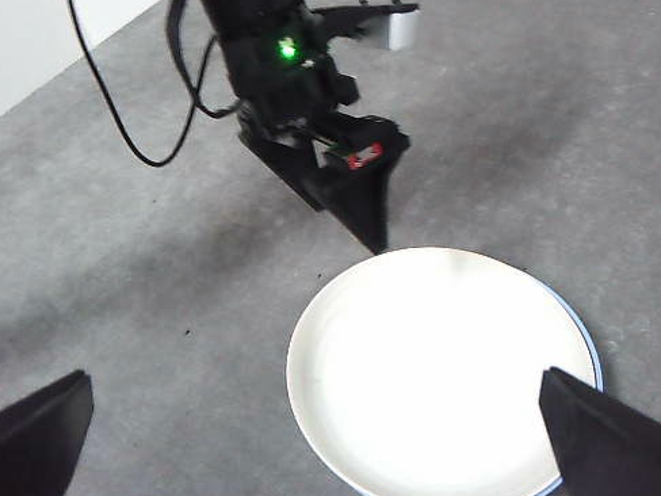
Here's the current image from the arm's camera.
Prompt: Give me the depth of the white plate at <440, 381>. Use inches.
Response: 17.1 in

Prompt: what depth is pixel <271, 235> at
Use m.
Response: 0.559 m

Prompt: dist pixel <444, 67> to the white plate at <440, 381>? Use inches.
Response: 15.1 in

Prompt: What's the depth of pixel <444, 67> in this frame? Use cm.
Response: 67.5 cm

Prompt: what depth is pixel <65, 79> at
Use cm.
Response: 81.9 cm

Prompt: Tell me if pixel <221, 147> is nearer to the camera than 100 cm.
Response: Yes

